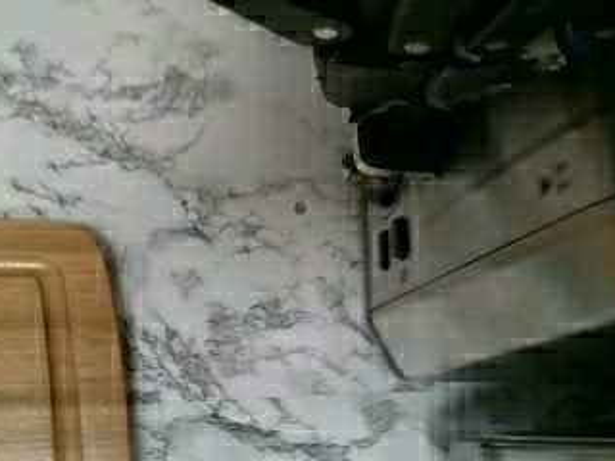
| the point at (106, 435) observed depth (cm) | 21.6 |
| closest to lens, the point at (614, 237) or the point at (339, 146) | point at (614, 237) |
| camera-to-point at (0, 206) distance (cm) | 24.8 |
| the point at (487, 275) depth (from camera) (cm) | 17.0 |
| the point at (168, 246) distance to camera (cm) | 26.1 |
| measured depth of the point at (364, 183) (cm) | 23.2 |
